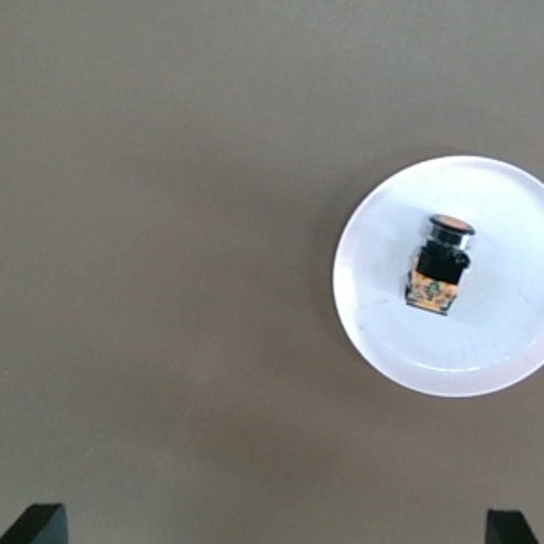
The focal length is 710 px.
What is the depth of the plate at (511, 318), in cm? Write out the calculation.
Physical size ≈ 18.5 cm
Edges: (459, 157), (459, 396)
Size in pixels = 396 - 157 = 239 px
Distance from the camera = focal length * physical size / size in pixels = 710 * 18.5 / 239 = 55.0 cm
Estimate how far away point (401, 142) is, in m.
0.524
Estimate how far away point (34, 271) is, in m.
0.568
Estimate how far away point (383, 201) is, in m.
0.526
